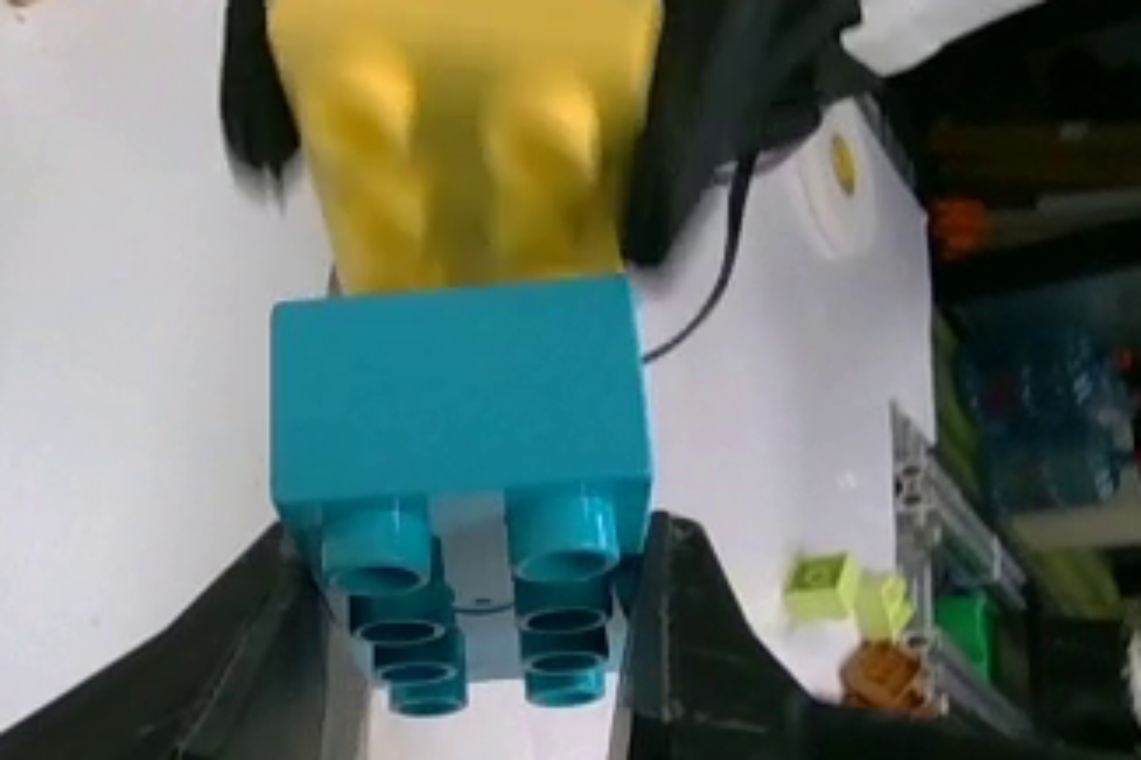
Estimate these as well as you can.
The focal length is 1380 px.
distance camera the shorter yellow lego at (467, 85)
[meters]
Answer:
The shorter yellow lego at (467, 85) sits about 0.12 m away.
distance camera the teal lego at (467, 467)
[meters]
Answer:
The teal lego at (467, 467) sits about 0.12 m away.
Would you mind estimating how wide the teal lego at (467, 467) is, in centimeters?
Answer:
Probably around 3 cm.
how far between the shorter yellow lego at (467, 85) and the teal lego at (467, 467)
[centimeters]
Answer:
Straight line: 3 cm.
